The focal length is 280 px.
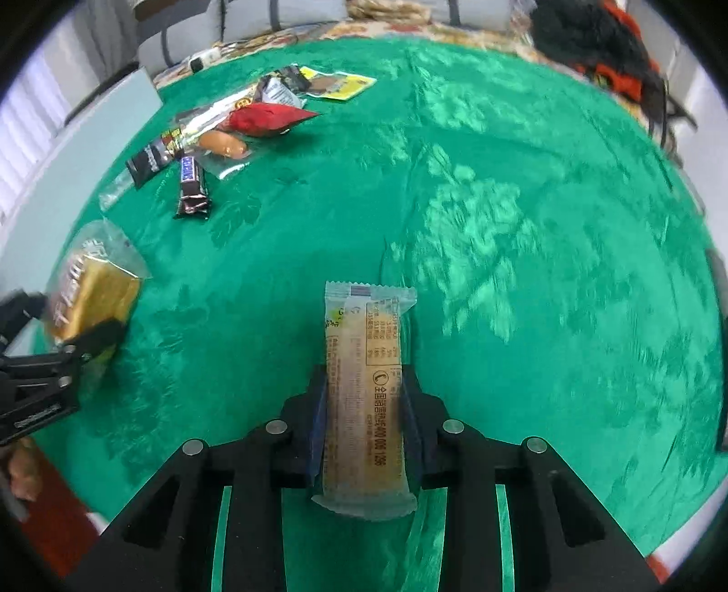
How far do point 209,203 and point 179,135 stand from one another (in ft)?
0.425

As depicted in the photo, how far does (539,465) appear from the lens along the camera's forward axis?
0.057 metres

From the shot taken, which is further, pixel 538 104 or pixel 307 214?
pixel 538 104

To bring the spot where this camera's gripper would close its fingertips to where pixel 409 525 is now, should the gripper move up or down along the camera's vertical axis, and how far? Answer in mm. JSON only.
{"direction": "down", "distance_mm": 66}

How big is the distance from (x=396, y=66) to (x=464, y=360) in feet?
1.162

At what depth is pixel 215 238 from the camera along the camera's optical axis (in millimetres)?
167

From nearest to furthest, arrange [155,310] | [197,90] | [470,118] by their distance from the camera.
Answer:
[155,310] < [470,118] < [197,90]

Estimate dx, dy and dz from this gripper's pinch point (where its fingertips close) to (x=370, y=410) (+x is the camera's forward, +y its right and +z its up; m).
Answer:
(-0.022, 0.003, -0.007)

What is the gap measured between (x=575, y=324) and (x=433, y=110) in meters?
0.213

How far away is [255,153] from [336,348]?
184 millimetres

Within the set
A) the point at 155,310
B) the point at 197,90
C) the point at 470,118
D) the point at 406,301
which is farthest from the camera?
the point at 197,90

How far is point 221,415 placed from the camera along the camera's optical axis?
0.408ft

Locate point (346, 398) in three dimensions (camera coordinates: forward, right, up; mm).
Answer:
(109, -6, -38)

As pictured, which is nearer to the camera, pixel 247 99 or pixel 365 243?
pixel 365 243

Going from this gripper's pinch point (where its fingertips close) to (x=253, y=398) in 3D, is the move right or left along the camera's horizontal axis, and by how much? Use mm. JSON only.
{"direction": "left", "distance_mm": 54}

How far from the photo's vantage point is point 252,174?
189 mm

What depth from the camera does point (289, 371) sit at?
13.1 cm

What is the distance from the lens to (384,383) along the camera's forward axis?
0.111 m

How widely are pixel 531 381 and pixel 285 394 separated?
122mm

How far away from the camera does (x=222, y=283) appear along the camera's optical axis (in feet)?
0.504

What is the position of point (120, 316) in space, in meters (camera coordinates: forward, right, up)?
(0.140, -0.164, -0.009)

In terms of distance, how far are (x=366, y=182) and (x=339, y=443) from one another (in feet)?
0.501

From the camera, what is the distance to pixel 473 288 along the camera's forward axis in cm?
13.9

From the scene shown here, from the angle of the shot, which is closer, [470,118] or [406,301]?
[406,301]

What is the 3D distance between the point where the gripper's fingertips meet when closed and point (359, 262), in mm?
62

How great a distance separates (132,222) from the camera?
19.1 cm

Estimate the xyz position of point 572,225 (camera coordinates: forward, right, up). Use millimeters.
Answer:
(151, 149, 54)
